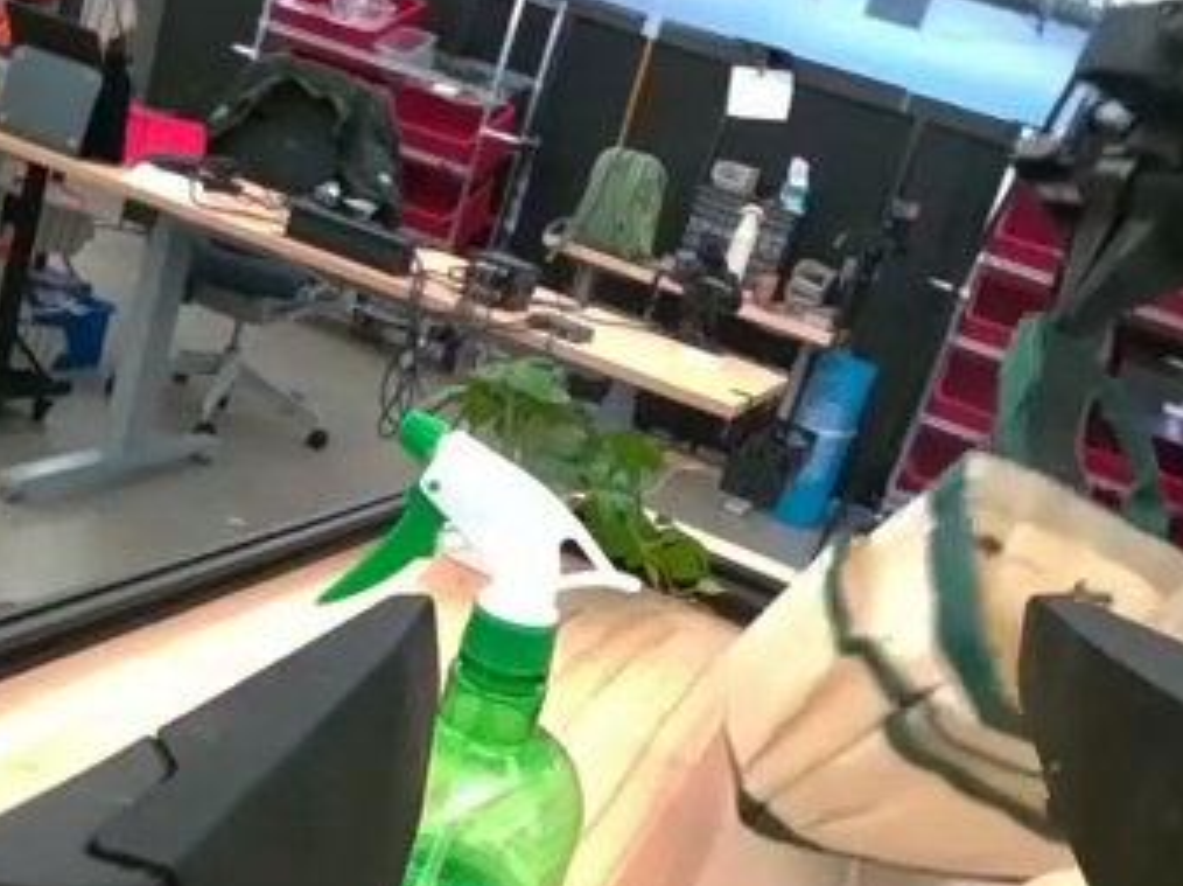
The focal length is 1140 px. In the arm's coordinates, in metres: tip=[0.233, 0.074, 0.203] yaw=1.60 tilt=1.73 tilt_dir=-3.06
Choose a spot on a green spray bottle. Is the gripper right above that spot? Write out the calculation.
Green spray bottle: pixel (498, 831)
Where the gripper would land: below the picture
Offset right in the picture ~ -0.003 m
Offset up in the picture ~ 0.235 m
Picture right, in the arm's axes = (cos(yaw), sin(yaw)) = (cos(1.60), sin(1.60)) = (-0.029, 1.000)
Picture up, in the arm's axes = (-sin(yaw), cos(yaw)) = (-1.000, -0.029)
Move = offset right * picture right + offset up * picture up = -0.003 * (-0.029, 1.000) + 0.235 * (-1.000, -0.029) = (-0.235, -0.010) m
New position = tip + move = (0.233, 0.074) + (-0.235, -0.010) = (-0.002, 0.064) m
Length of the move = sqrt((-0.235)**2 + (-0.010)**2) = 0.235 m
Lined up (within 0.02 m)? 0.235 >= 0.02, so no
